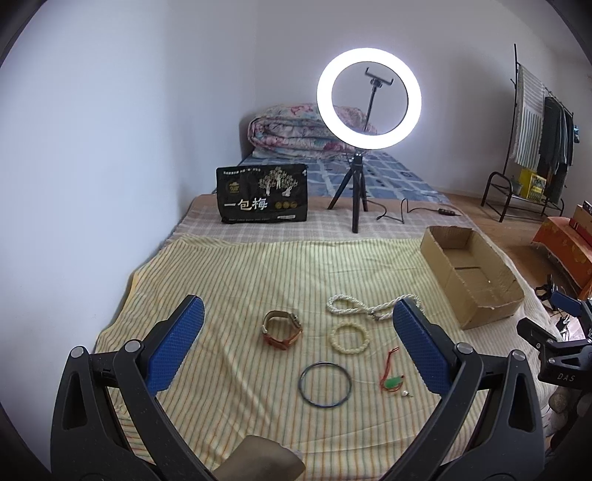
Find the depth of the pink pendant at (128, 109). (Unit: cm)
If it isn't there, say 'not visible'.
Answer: not visible
At which pixel can you see a folded quilt, and how far away, in cm? If it isn't there, say 'not visible'.
Answer: (292, 128), 116.9 cm
